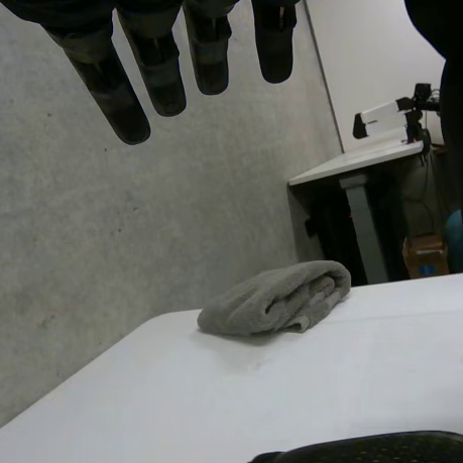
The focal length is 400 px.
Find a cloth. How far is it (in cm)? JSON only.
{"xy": [292, 298], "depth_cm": 61.4}
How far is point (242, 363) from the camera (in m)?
0.558
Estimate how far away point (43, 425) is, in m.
0.556
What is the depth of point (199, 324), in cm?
71.6
